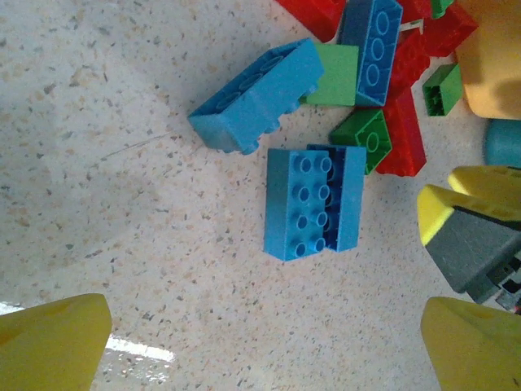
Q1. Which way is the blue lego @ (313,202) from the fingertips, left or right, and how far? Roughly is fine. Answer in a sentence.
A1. I'd say 28 millimetres to the right.

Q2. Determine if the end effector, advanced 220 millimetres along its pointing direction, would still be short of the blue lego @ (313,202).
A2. no

